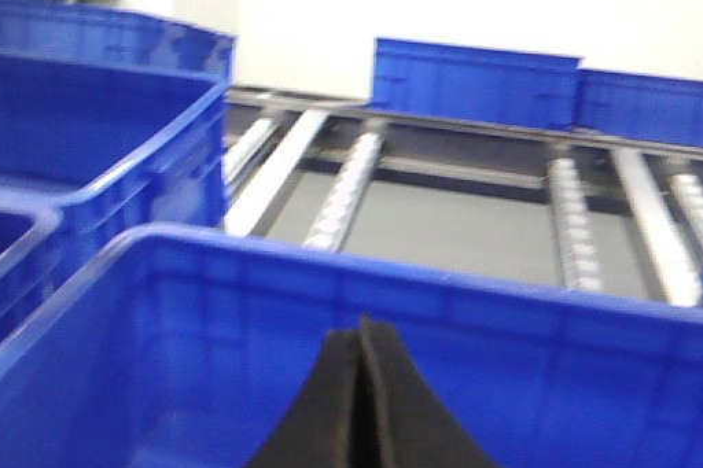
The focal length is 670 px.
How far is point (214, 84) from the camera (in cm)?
70.4
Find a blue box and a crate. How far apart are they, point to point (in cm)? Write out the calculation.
Blue box: at (676, 111), depth ≈ 144.0 cm
Crate: at (420, 78), depth ≈ 127.2 cm
Offset in the image plane ≈ 56.0 cm
Depth offset = 144.0 − 127.2 = 16.8 cm
Distance = √(offset in the image plane² + depth offset²) = √(56.0² + 16.8²) = 58.5 cm
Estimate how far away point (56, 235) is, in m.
0.44
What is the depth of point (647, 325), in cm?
38.7
